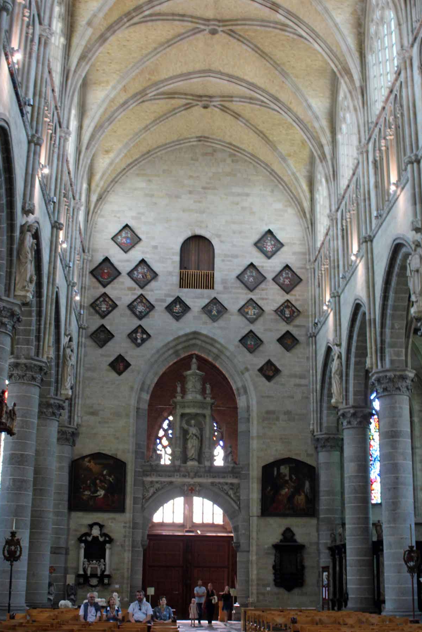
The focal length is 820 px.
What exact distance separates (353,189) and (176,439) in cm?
1305

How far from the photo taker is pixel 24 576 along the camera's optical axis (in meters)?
19.8

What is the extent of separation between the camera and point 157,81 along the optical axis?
32.2 m

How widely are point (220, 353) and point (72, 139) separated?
34.5ft

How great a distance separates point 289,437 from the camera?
107 feet

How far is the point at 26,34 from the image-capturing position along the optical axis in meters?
19.3

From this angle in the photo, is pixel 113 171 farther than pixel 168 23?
Yes

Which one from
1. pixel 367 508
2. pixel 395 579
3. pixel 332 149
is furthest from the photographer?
pixel 332 149

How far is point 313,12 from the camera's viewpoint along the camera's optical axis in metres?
26.8

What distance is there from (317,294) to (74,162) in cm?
1117

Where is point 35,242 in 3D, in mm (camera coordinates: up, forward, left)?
(1782, 20039, 4291)

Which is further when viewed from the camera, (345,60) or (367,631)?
(345,60)

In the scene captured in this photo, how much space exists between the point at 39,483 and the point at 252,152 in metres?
18.3

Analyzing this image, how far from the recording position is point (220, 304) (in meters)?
34.2

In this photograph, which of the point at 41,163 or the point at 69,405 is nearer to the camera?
the point at 41,163

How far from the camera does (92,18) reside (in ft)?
83.3

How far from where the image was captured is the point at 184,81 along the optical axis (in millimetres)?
32576

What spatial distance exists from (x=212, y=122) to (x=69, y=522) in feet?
58.1

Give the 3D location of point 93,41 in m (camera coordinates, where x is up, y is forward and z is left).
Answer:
(8.89, 26.76, 3.81)

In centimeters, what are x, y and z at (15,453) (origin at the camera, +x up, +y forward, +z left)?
(-336, 1993, 477)

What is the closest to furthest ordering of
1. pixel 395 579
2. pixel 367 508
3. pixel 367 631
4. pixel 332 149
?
pixel 367 631 → pixel 395 579 → pixel 367 508 → pixel 332 149

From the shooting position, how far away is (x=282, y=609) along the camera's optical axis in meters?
24.0

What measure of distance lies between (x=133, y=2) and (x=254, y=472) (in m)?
17.8
